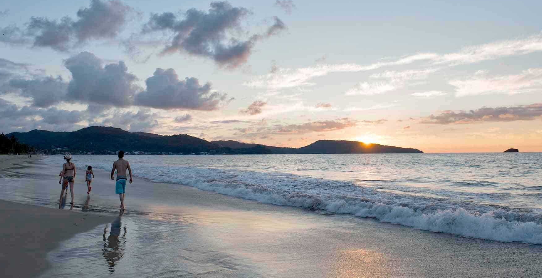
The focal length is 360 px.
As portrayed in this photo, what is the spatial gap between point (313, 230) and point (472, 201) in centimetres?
918

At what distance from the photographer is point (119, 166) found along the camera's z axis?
556 inches

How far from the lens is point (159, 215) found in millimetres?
12500

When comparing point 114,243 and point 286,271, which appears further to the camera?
point 114,243

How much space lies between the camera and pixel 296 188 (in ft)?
70.2

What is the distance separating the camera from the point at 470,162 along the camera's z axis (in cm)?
6816

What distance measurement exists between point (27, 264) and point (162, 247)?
2457 mm

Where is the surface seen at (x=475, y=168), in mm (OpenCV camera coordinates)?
(25305, 3703, 45291)

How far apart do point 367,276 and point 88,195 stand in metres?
15.9

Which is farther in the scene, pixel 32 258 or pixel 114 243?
pixel 114 243

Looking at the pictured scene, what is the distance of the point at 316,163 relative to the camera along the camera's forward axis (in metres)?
79.7

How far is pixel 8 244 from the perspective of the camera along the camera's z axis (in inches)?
291

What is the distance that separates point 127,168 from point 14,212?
4.22 metres

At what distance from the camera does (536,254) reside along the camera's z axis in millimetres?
7934

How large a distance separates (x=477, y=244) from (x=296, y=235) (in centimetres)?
444

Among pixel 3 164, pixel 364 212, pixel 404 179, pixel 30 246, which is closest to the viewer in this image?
pixel 30 246

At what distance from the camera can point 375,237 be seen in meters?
9.48

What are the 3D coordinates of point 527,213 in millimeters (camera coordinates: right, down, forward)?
(8150, 2377, 11653)

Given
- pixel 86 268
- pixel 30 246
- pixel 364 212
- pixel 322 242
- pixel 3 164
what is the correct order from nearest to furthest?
pixel 86 268 < pixel 30 246 < pixel 322 242 < pixel 364 212 < pixel 3 164

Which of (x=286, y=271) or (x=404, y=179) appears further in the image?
(x=404, y=179)

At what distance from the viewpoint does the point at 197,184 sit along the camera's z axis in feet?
86.0

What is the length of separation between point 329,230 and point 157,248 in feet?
16.2

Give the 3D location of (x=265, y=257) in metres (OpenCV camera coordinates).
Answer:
(-0.12, 2.38, 7.26)
